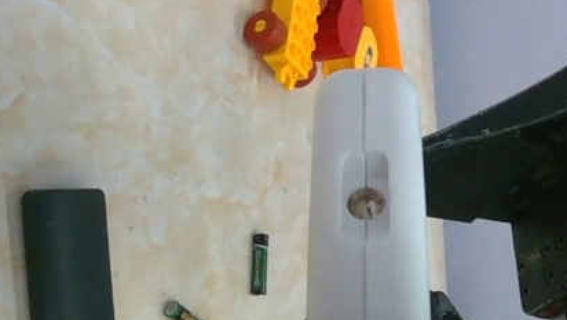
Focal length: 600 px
sensor-to-spot at 376,275 distance	0.08 metres
viewer distance to the spot at 223,242	0.39 metres
the spot at 355,317 camera range	0.08 metres
foreground pick, the spot at 504,295 vs the spot at 10,169	the spot at 10,169
